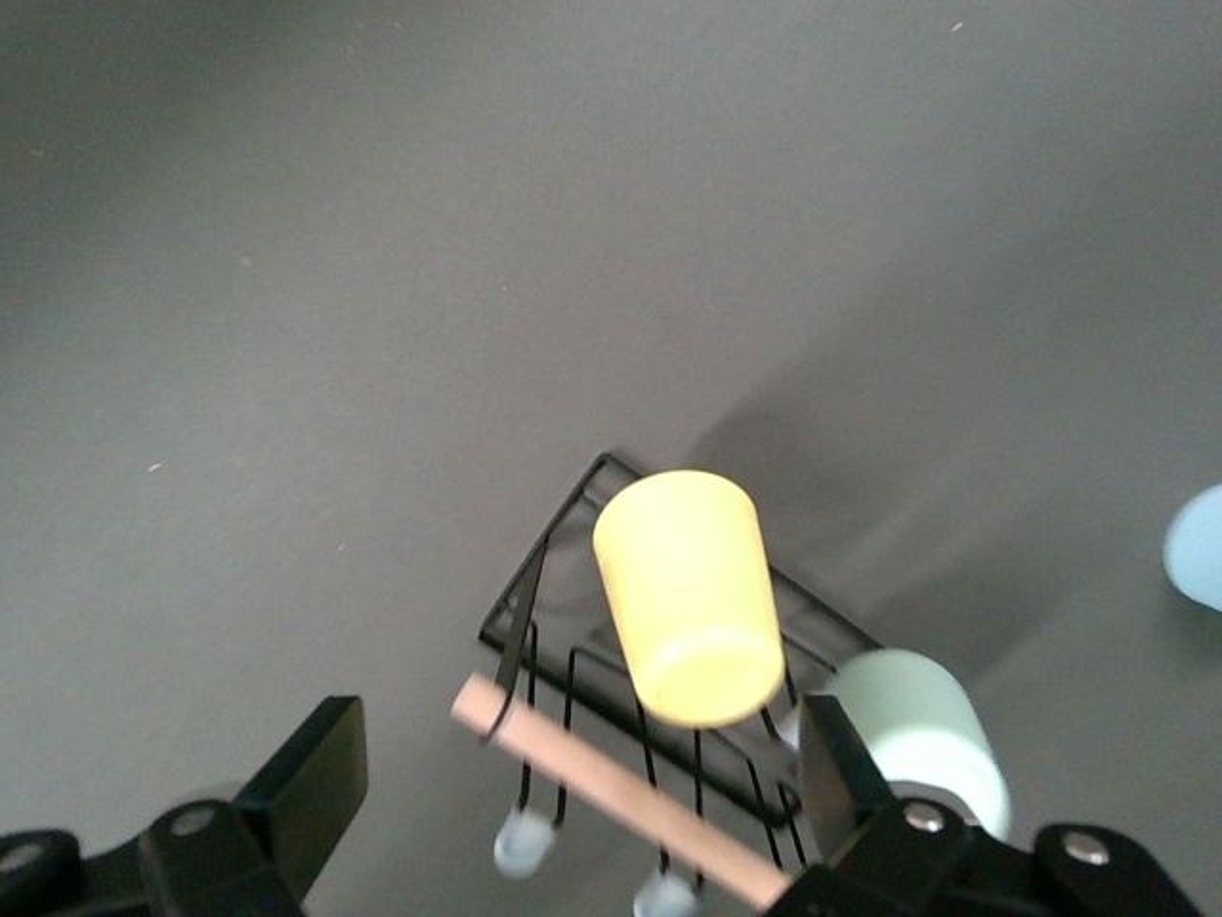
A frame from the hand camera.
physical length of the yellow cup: 102mm.
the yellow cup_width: 65mm.
